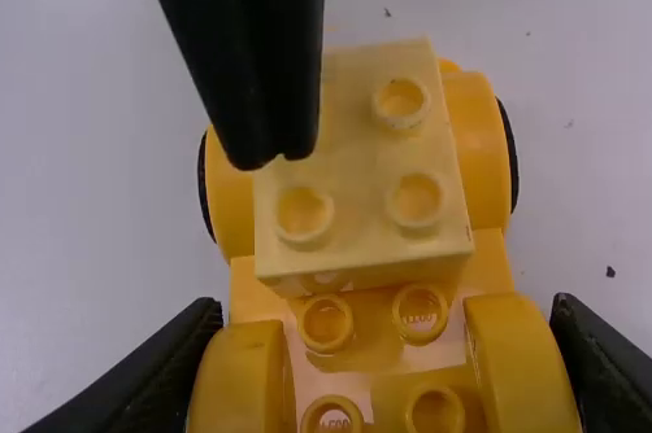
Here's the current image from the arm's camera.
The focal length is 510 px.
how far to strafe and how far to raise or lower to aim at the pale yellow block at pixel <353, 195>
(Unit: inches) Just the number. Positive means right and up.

(-0.2, 1.2)

